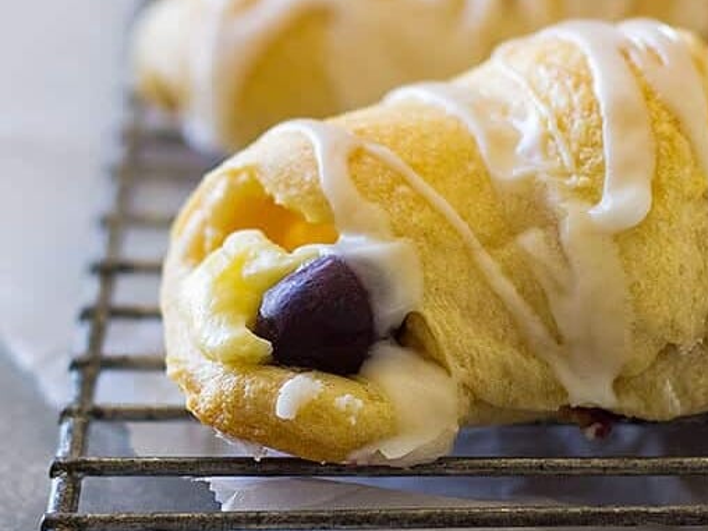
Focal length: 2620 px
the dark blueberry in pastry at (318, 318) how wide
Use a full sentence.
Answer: Width-wise, the dark blueberry in pastry at (318, 318) comes in at 0.5in.
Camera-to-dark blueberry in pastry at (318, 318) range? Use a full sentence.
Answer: Along the camera's viewing axis, the dark blueberry in pastry at (318, 318) is 11.1in out.
